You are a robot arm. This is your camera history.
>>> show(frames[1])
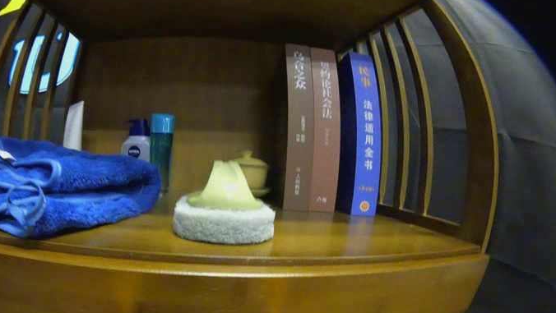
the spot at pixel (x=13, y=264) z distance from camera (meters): 0.081
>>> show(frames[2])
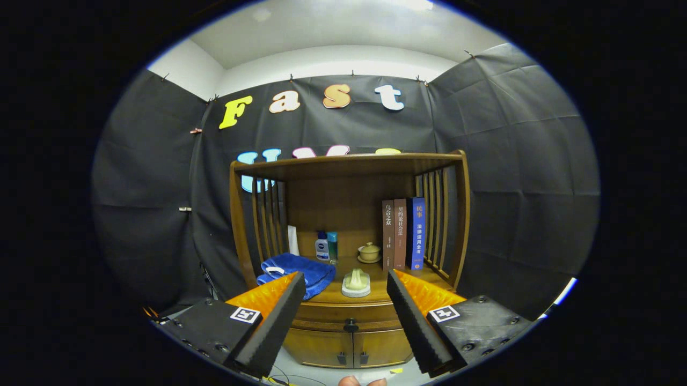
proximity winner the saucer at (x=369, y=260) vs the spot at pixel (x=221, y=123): saucer at (x=369, y=260)
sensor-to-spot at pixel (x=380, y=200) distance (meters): 0.682
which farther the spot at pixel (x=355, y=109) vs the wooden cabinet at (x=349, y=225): spot at pixel (x=355, y=109)
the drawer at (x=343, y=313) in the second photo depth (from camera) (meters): 0.337
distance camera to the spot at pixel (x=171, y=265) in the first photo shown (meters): 0.118
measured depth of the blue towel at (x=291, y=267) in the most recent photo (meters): 0.444
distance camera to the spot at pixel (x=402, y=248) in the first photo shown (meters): 0.183
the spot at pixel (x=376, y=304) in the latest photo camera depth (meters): 0.338
